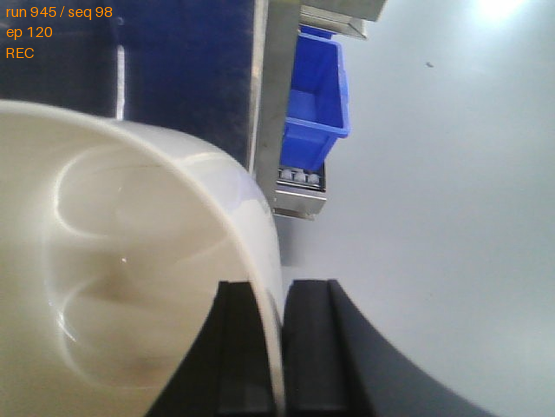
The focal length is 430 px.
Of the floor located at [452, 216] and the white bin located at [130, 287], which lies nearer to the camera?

white bin

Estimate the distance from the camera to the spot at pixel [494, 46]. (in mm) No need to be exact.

2213

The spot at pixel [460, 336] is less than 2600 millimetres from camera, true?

Yes

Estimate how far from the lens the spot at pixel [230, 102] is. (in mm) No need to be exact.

381

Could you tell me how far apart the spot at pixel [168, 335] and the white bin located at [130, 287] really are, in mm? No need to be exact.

24

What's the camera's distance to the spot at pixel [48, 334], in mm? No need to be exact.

160

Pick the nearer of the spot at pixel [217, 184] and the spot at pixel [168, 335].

spot at pixel [217, 184]

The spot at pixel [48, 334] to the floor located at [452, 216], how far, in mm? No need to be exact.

1422

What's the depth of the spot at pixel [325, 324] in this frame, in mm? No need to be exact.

93

